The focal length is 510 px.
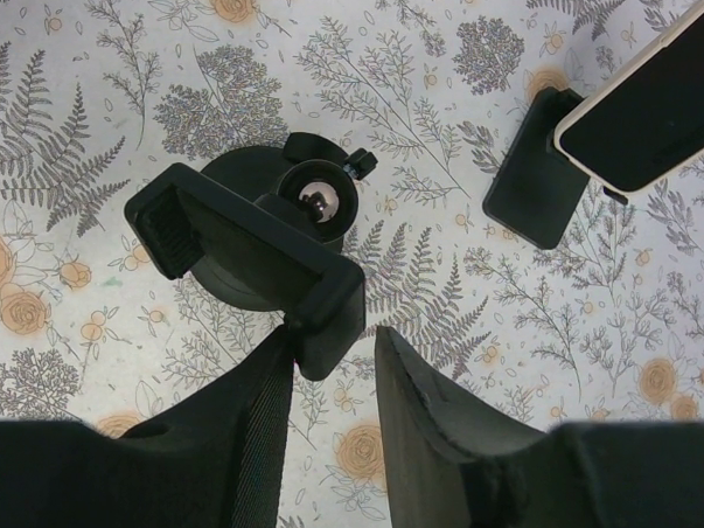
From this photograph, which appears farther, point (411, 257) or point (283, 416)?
point (411, 257)

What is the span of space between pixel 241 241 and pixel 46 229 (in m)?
0.243

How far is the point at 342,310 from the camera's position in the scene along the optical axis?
0.128 metres

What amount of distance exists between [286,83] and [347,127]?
2.07 inches

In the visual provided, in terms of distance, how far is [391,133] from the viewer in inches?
14.83

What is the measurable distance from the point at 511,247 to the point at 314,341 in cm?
30.8

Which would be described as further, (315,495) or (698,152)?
(315,495)

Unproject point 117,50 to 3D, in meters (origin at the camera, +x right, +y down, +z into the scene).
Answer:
(-0.155, -0.140, 0.328)

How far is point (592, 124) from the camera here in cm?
31.9

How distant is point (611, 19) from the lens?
1.389 feet

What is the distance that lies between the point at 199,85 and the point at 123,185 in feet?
0.277

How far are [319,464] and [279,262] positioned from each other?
0.273 meters

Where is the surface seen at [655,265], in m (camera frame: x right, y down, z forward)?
(0.260, 0.002, 0.438)

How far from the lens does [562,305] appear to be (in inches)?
16.35

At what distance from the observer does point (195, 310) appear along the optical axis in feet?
1.126

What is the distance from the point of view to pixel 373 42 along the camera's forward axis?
1.221ft

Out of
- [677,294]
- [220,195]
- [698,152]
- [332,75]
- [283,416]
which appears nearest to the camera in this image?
[283,416]

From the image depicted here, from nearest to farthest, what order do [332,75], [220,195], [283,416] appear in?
[283,416] → [220,195] → [332,75]

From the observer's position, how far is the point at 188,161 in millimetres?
341

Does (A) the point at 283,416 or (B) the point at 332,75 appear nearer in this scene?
(A) the point at 283,416

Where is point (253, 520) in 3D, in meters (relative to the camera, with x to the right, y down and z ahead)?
(-0.016, 0.042, 0.082)

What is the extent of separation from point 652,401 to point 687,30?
0.307 m

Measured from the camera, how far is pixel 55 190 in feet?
1.049
